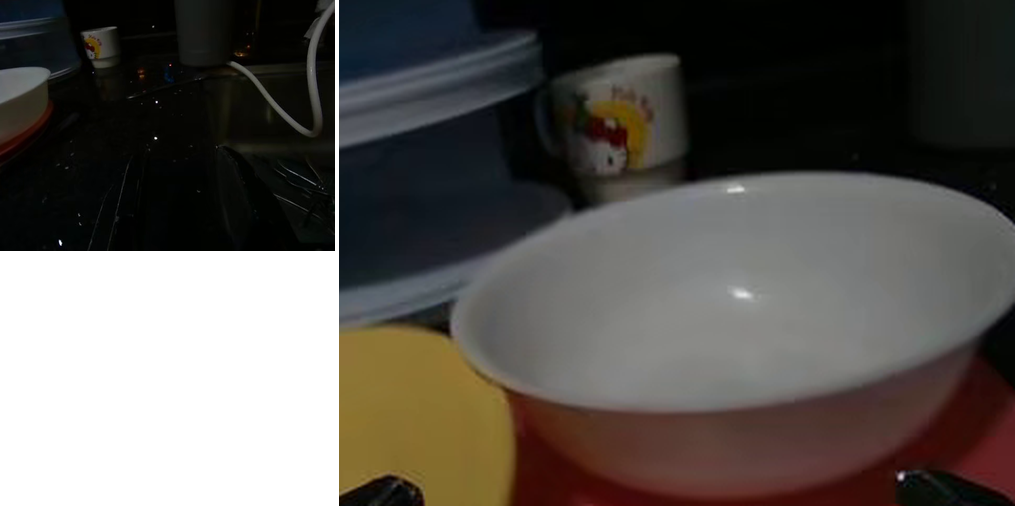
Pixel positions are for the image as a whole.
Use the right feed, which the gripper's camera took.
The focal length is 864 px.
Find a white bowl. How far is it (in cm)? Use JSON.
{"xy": [742, 326], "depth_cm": 29.9}
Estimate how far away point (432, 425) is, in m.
0.224
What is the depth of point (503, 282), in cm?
28.0
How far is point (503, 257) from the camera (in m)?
0.293
